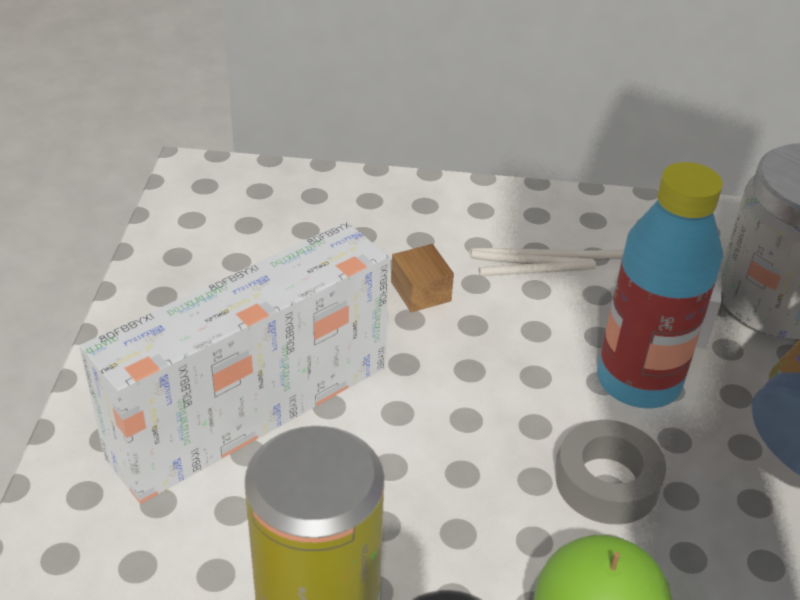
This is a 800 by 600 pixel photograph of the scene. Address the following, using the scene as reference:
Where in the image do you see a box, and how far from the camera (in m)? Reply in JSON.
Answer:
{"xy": [237, 358], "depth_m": 0.547}

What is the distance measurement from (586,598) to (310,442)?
144mm

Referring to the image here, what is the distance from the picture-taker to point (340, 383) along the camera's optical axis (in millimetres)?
618

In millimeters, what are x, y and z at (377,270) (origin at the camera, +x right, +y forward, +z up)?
(-12, 582, 16)

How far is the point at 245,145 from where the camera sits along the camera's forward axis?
108.9 cm

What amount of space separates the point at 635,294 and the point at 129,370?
26.2 cm

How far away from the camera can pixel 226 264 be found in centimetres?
70.4

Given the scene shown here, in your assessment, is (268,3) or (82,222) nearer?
(268,3)

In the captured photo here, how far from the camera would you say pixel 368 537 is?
0.41m

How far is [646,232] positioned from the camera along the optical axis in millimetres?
562

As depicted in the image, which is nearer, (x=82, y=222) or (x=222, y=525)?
(x=222, y=525)

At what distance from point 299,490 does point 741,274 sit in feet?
1.19

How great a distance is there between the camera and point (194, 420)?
55.2cm

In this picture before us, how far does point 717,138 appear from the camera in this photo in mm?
1031

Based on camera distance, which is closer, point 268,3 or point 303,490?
point 303,490

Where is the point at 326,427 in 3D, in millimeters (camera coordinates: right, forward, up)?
(-29, 428, -50)

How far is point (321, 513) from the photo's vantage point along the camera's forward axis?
398 millimetres

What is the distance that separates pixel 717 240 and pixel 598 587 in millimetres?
196
